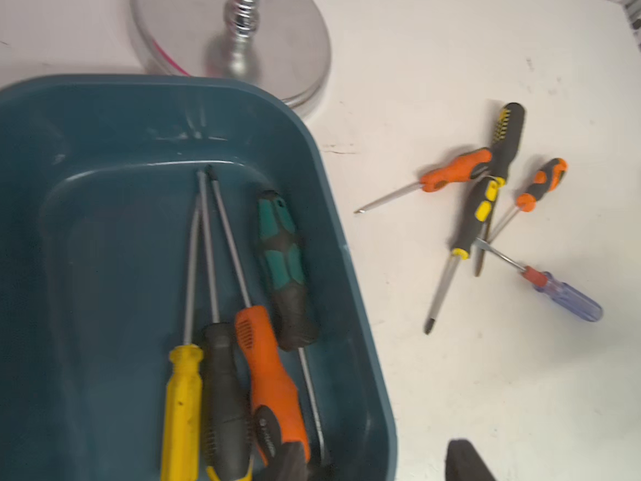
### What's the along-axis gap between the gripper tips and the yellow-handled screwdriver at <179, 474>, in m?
0.056 meters.

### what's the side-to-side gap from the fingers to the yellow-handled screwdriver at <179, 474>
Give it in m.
Left by 0.092 meters.

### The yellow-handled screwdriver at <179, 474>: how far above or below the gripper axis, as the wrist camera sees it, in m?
Down by 0.100 meters.

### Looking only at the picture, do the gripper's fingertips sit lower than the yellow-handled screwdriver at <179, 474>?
No.

